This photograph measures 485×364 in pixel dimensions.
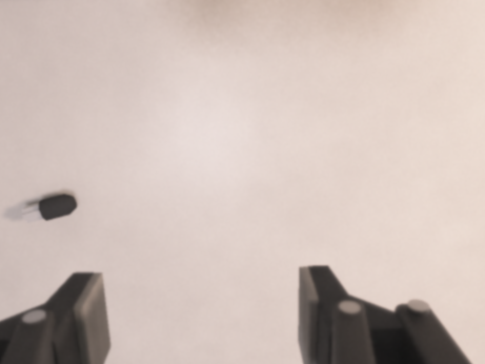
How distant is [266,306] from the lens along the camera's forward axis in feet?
1.272

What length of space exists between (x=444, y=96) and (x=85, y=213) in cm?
28.6

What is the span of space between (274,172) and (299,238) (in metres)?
0.059

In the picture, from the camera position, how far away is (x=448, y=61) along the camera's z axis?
12.57 inches

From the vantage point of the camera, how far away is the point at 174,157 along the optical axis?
1.127 feet

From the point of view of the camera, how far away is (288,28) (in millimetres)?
312

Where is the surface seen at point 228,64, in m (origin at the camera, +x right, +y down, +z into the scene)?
(-0.010, -0.084, 0.320)

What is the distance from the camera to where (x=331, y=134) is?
13.27 inches

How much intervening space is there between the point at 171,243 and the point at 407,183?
193 mm

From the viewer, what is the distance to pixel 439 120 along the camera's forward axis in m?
0.334

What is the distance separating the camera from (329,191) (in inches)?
13.87

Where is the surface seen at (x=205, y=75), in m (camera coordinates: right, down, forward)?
(-0.027, -0.077, 0.323)

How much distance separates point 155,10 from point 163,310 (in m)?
0.243

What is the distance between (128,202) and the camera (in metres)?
0.356

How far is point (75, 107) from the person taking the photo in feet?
1.085

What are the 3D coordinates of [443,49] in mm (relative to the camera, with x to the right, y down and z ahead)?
(141, -93, 317)
